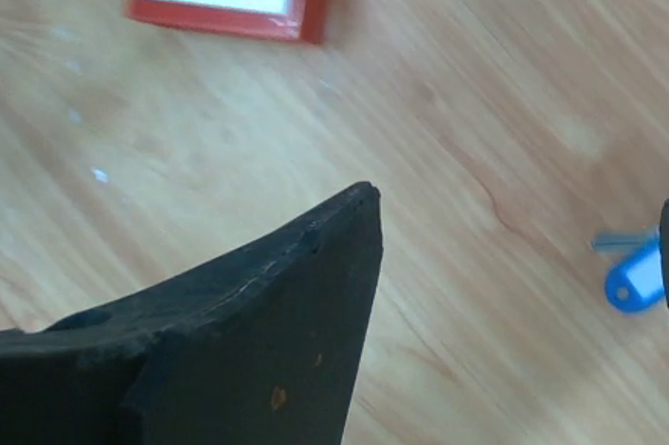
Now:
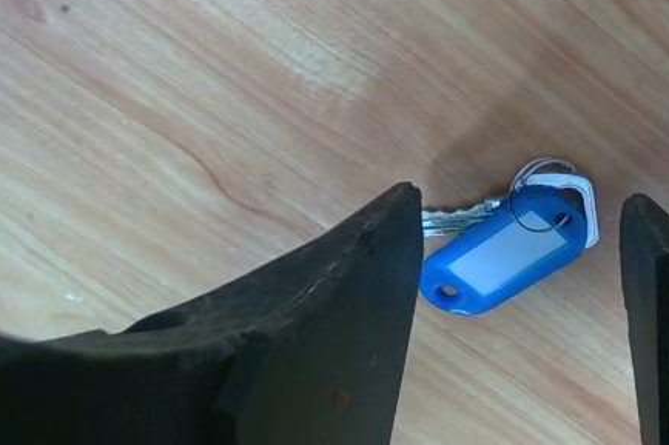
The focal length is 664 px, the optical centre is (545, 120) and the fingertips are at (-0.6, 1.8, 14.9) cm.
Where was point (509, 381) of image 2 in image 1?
[648, 377]
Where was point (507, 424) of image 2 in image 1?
[640, 419]
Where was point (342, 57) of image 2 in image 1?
[590, 136]
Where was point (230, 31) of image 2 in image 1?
[533, 117]
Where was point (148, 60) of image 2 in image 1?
[482, 130]
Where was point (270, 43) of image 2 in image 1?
[552, 124]
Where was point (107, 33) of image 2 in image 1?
[465, 112]
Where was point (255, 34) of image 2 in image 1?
[545, 119]
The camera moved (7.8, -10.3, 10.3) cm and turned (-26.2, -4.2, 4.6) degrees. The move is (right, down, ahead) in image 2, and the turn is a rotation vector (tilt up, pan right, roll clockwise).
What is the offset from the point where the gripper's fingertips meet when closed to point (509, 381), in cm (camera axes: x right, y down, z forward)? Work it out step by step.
In image 1: (648, 377)
Lens distortion: small
Without the rotation = (648, 377) rotated by (26.2, 4.2, -4.6) degrees = (699, 52)
Disparity in y = 52 − 381 = -329 px
Pixels from centre = 52 − 120 = -68 px
Depth = (focal length × move down − pixels from centre × move ahead) / disparity = (664 × (-10.3) − (-68) × 10.3) / (-329) = (-6839.2 − (-700.4)) / (-329) = -6138.8 / (-329) = 18.7 cm
Right of the camera = (x − centre x) × depth / focal length = (509 − 545) × 18.7 / 664 = -1.0 cm
Down from the camera = (y − centre y) × depth / focal length = (381 − 120) × 18.7 / 664 = 7.4 cm
From the fingertips = (right, down, depth) − fingertips = (-1.0, 7.4, 18.7) − (-0.6, 1.8, 14.9) = (-0.4, 5.6, 3.8) cm
Would closing now pinch that exact spot? no
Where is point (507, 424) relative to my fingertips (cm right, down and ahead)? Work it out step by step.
In image 1: (640, 419)
Lens distortion: small
Without the rotation = (640, 419) rotated by (26.2, 4.2, -4.6) degrees = (691, 89)
Disparity in y = 89 − 424 = -335 px
Pixels from centre = 89 − 120 = -31 px
Depth = (focal length × move down − pixels from centre × move ahead) / disparity = (664 × (-10.3) − (-31) × 10.3) / (-335) = (-6839.2 − (-319.3)) / (-335) = -6519.9 / (-335) = 19.5 cm
Right of the camera = (x − centre x) × depth / focal length = (507 − 545) × 19.5 / 664 = -1.1 cm
Down from the camera = (y − centre y) × depth / focal length = (424 − 120) × 19.5 / 664 = 8.9 cm
From the fingertips = (right, down, depth) − fingertips = (-1.1, 8.9, 19.5) − (-0.6, 1.8, 14.9) = (-0.5, 7.1, 4.6) cm
Would closing now pinch that exact spot? no
